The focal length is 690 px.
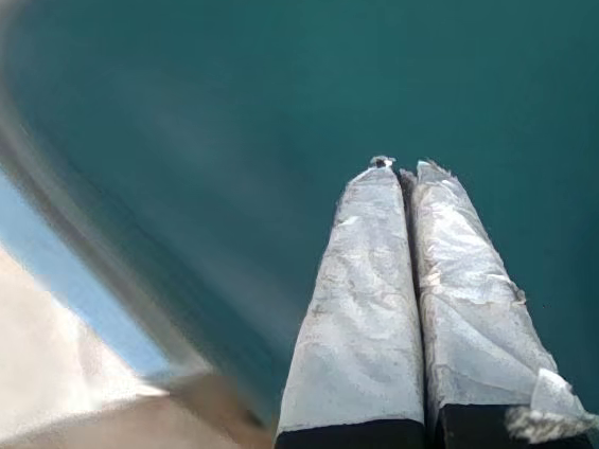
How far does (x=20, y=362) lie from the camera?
0.867m

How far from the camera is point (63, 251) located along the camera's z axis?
579 mm

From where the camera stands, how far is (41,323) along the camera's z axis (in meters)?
0.892

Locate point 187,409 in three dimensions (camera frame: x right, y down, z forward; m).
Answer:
(-0.129, 0.216, 0.813)

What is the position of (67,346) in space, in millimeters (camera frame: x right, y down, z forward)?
(-284, 151, 870)

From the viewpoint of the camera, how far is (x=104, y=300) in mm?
662

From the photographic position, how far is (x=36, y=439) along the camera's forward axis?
0.814 metres

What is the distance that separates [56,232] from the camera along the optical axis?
553 mm

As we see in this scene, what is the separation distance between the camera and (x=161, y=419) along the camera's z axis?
0.810 metres

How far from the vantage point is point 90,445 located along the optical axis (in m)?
0.804

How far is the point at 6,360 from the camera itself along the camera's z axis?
0.871m
